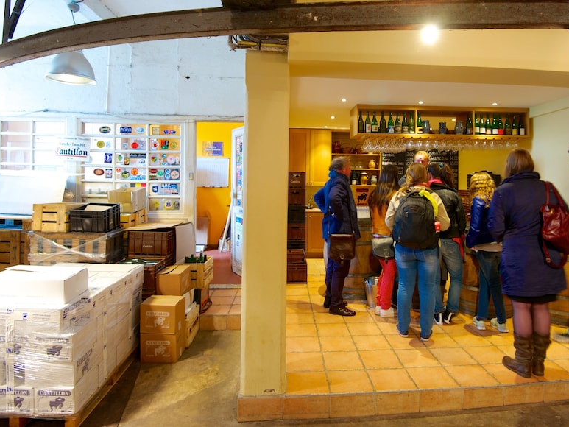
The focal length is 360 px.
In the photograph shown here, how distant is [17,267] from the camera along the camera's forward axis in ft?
9.46

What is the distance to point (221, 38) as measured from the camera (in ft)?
17.5

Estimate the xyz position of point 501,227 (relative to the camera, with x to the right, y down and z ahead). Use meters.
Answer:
(1.63, 0.11, 2.57)

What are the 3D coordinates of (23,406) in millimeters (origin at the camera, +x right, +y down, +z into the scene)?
(-1659, 1232, 2457)

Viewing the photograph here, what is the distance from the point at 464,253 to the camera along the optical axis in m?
3.72

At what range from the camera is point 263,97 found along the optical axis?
248 centimetres

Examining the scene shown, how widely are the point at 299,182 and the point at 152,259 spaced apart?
7.81 feet

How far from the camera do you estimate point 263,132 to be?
97.6 inches

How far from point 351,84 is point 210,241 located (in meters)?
5.47

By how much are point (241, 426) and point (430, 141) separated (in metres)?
4.89

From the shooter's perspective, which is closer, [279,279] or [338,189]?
[279,279]

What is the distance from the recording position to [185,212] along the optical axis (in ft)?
18.2

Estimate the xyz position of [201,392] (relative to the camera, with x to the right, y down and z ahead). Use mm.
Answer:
(-650, 1425, 2935)

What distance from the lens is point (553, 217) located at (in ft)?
7.97

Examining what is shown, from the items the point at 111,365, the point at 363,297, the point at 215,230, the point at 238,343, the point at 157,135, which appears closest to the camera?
the point at 111,365

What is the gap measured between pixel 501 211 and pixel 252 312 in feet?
6.47

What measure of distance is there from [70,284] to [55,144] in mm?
3824

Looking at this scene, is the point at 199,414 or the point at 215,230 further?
the point at 215,230

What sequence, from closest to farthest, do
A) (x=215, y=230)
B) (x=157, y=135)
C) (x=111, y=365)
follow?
(x=111, y=365), (x=157, y=135), (x=215, y=230)

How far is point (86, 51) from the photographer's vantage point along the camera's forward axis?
5.56 metres

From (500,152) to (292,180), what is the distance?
4.20m

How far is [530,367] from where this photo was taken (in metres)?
2.65

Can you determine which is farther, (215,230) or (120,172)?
(215,230)
